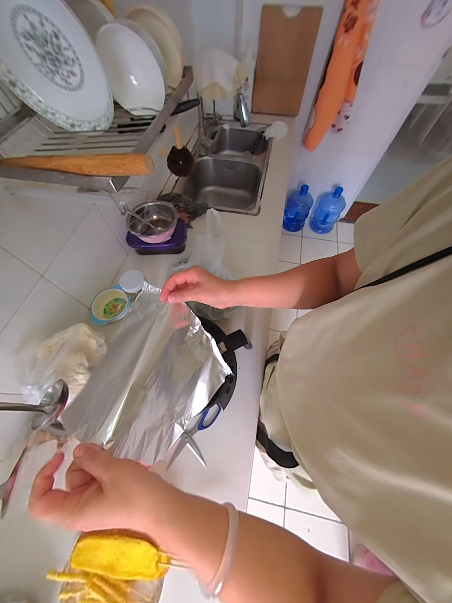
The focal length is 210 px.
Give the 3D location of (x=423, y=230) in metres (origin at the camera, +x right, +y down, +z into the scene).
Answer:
(0.174, -0.063, 0.183)

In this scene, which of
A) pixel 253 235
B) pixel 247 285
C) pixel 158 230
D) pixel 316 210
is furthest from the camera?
pixel 316 210

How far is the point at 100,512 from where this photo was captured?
0.637ft

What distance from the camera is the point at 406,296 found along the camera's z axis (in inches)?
7.05

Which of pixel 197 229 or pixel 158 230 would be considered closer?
pixel 158 230

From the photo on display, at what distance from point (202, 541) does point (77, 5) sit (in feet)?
2.850

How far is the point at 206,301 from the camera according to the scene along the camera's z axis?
341 mm

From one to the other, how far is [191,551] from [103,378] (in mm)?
218

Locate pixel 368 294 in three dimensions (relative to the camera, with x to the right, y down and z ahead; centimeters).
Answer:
(14.6, -0.7, 21.1)

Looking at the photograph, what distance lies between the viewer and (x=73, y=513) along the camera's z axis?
19.2 cm

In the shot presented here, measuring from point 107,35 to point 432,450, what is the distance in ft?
2.116

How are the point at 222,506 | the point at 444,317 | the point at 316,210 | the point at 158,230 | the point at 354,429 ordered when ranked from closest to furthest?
the point at 444,317 → the point at 354,429 → the point at 222,506 → the point at 158,230 → the point at 316,210

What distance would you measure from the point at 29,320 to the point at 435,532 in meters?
0.692

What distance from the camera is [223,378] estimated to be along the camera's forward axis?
1.509 feet

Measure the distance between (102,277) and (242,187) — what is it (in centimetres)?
84.4

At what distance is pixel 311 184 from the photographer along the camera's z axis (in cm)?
150.4

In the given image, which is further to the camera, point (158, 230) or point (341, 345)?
point (158, 230)

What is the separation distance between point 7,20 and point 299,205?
1.595 metres

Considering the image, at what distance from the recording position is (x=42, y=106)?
1.266 ft

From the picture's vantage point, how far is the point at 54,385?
16.71 inches

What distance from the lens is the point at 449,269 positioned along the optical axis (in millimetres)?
157

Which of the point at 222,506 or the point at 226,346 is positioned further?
the point at 226,346

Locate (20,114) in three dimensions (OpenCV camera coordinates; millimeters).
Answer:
(-394, -359, 398)
